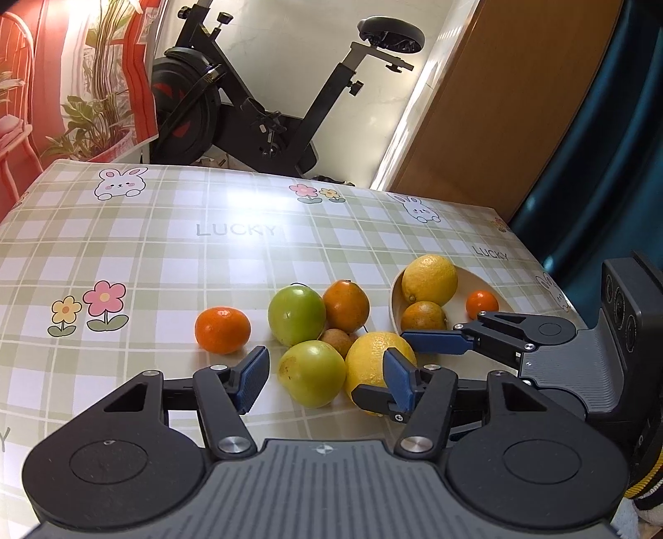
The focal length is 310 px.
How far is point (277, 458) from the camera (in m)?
0.05
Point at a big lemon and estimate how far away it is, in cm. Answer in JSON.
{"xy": [369, 357], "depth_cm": 20.6}
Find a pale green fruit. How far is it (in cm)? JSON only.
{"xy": [313, 379], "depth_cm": 19.2}
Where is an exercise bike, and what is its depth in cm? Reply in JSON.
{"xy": [238, 131], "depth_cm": 99.7}
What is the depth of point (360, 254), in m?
0.36
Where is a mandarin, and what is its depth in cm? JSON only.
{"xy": [223, 330], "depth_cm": 20.6}
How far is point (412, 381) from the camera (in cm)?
10.4
